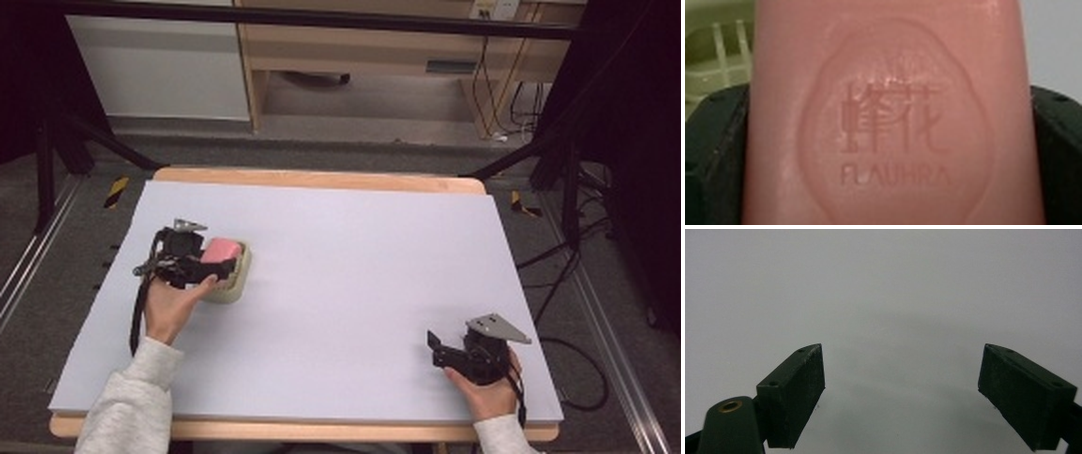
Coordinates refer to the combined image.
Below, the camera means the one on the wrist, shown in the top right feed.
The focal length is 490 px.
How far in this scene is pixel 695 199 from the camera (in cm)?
6.4

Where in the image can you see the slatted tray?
(692, 48)

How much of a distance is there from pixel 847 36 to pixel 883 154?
1.9 cm

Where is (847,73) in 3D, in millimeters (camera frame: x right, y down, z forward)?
(-6, -6, 73)

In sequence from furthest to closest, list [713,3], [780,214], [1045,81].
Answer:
[1045,81], [713,3], [780,214]

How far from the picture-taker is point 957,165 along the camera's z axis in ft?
0.239

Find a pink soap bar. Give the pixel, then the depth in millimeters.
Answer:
(894, 160), 71 millimeters

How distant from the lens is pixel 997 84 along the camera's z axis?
77mm

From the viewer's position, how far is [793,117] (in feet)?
0.232

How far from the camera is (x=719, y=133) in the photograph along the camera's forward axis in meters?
0.072

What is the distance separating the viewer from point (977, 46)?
0.078 metres

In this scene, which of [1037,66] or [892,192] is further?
[1037,66]

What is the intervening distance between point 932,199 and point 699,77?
123mm

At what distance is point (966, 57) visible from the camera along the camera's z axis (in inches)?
3.03

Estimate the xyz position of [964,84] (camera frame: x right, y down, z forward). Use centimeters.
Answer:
(1.2, -0.4, 7.6)

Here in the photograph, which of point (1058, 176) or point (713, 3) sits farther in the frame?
point (713, 3)

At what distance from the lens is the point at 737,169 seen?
76 millimetres

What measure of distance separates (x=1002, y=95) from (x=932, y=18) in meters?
0.016

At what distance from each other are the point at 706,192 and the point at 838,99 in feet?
0.074
